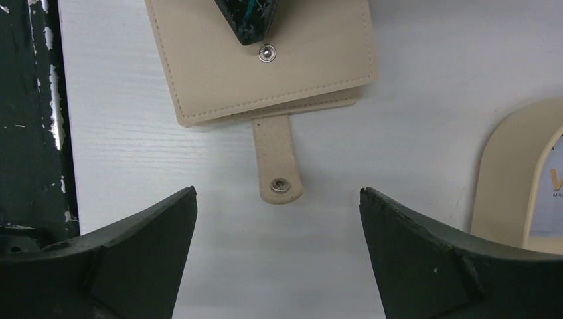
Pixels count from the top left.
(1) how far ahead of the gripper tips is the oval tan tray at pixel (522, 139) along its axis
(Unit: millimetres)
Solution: ~15 mm
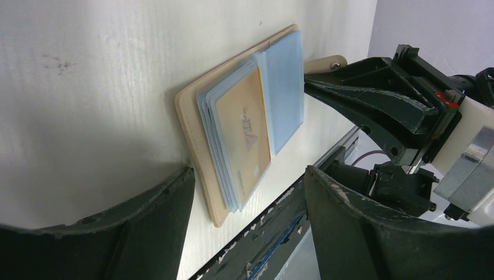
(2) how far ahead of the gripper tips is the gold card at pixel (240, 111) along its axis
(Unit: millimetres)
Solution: ~36 mm
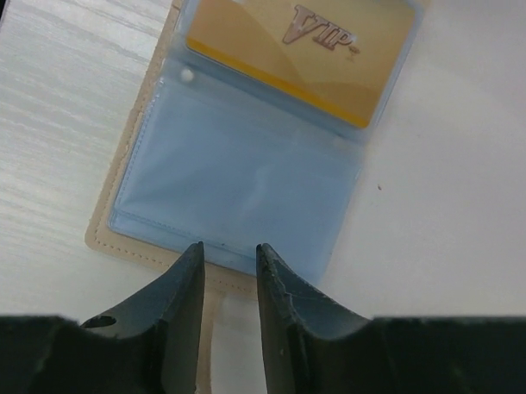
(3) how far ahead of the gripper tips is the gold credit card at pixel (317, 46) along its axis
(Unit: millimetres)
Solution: ~65 mm
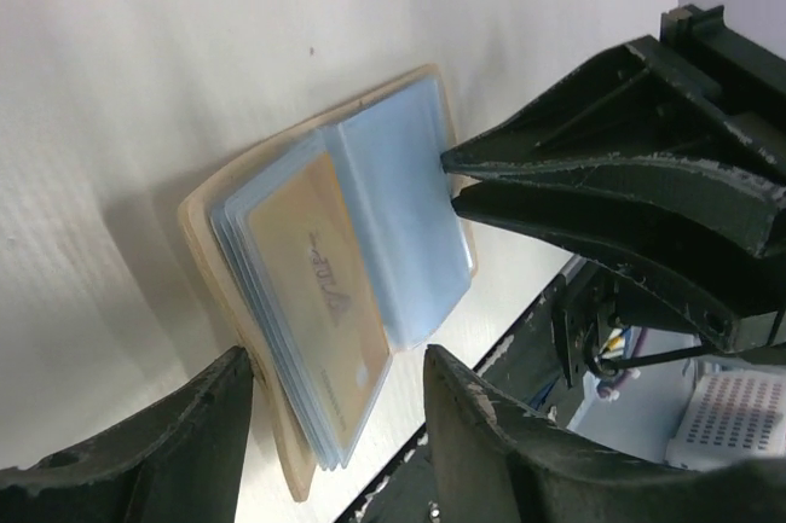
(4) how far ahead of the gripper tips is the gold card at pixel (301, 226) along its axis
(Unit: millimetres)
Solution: ~35 mm
